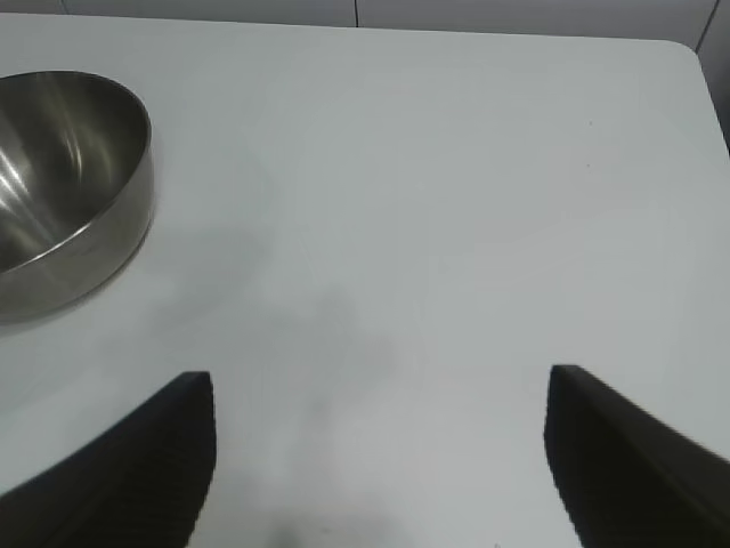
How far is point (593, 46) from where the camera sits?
1.976 ft

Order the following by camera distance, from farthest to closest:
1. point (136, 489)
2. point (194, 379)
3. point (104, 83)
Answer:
point (104, 83) → point (194, 379) → point (136, 489)

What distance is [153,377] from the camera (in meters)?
0.350

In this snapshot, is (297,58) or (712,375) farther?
(297,58)

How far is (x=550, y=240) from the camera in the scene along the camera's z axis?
425 mm

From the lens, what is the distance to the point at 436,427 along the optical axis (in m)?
0.329

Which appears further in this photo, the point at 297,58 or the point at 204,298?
the point at 297,58

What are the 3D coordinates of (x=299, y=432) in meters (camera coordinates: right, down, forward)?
(-0.039, 0.095, 0.328)

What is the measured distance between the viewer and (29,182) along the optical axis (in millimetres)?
443

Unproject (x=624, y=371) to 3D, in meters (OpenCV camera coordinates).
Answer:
(0.153, 0.066, 0.353)

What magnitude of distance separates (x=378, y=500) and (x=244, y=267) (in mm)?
183

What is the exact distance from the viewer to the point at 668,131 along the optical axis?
506mm

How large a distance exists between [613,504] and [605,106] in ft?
1.653

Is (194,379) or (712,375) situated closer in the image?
(194,379)

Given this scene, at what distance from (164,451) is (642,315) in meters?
0.353

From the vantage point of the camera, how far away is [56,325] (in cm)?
37.4

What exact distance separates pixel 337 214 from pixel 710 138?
324 millimetres

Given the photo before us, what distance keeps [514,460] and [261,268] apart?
0.205 m

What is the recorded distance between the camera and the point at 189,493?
10.7 cm

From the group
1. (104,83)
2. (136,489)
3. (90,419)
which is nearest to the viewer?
(136,489)

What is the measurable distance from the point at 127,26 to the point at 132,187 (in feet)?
1.174

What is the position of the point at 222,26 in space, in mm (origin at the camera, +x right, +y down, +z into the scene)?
(-156, -252, 632)

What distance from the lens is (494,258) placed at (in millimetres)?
413
